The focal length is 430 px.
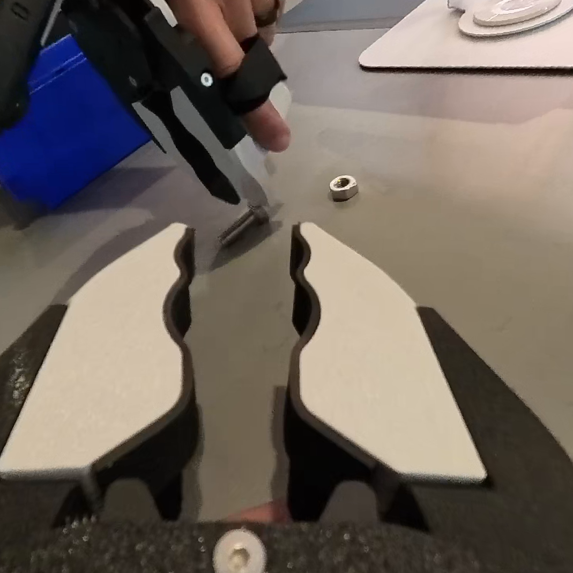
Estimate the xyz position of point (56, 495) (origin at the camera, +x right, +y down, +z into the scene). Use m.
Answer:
(-0.032, 0.028, 0.058)

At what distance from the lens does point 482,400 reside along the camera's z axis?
78 millimetres

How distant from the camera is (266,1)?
0.740 ft

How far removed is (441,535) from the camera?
0.060m

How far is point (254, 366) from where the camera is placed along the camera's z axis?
0.217 metres

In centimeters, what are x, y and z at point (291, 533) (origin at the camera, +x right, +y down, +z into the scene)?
(0.0, 2.9, 5.4)

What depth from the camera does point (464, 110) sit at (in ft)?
1.014

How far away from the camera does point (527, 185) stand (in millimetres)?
242

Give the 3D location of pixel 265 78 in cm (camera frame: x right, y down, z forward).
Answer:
(-1.2, -10.8, 21.6)

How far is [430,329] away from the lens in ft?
0.301

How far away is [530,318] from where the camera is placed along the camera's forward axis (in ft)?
0.630

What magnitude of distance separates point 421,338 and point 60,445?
67 millimetres

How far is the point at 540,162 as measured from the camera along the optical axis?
251mm
